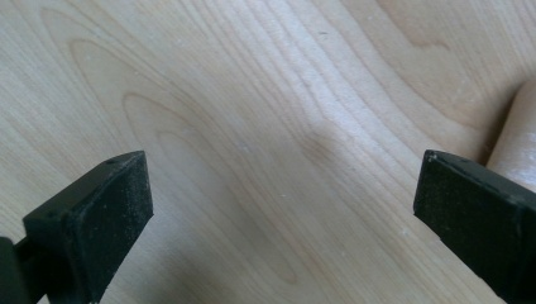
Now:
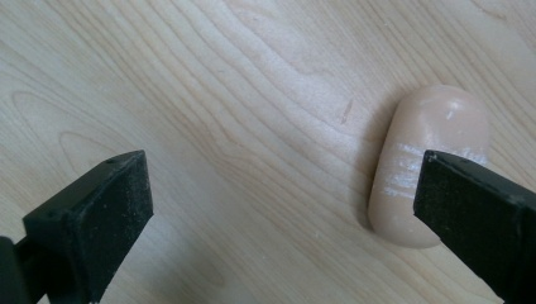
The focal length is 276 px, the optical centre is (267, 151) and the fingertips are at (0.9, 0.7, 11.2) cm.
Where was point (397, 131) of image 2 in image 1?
[527, 119]
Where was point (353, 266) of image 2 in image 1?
[437, 268]
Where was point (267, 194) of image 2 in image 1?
[357, 183]
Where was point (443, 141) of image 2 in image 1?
out of view
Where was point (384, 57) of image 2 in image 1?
[509, 31]
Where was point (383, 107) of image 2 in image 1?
[498, 90]
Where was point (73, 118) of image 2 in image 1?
[142, 77]
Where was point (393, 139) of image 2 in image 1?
[522, 129]
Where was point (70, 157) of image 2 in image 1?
[133, 125]
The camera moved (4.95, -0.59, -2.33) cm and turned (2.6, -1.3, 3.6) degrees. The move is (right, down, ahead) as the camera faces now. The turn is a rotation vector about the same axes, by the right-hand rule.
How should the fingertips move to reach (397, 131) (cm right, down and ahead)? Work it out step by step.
In image 1: (527, 119)
Lens distortion: small
Corrected for the turn = (527, 119) rotated by (-2.6, 1.3, -3.6) degrees = (535, 114)
Shift in x = 535 - 397 = 138 px
Pixels from centre = 535 - 267 = 268 px
Depth = (focal length · move right - pixels from centre · move ahead) / shift = (276 · 4.95 - 268 · (-2.33)) / 138 = (1366.2 - (-624.44)) / 138 = 1990.64 / 138 = 14.4 cm
Right of the camera = (x - centre x) · depth / focal length = (397 - 267) · 14.4 / 276 = 6.8 cm
Down from the camera = (y - centre y) · depth / focal length = (131 - 151) · 14.4 / 276 = -1.0 cm
Offset = (right, down, depth) - fingertips = (6.8, -1.0, 14.4) - (0.9, 0.7, 11.2) = (5.9, -1.7, 3.2) cm
Between the fingers? no
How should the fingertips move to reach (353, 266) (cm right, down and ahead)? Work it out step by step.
In image 1: (437, 268)
Lens distortion: small
Corrected for the turn = (437, 268) rotated by (-2.6, 1.3, -3.6) degrees = (457, 273)
Shift in x = 457 - 353 = 104 px
Pixels from centre = 457 - 267 = 190 px
Depth = (focal length · move right - pixels from centre · move ahead) / shift = (276 · 4.95 - 190 · (-2.33)) / 104 = (1366.2 - (-442.7)) / 104 = 1808.9 / 104 = 17.4 cm
Right of the camera = (x - centre x) · depth / focal length = (353 - 267) · 17.4 / 276 = 5.4 cm
Down from the camera = (y - centre y) · depth / focal length = (266 - 151) · 17.4 / 276 = 7.2 cm
Offset = (right, down, depth) - fingertips = (5.4, 7.2, 17.4) - (0.9, 0.7, 11.2) = (4.5, 6.5, 6.2) cm
Between the fingers? no
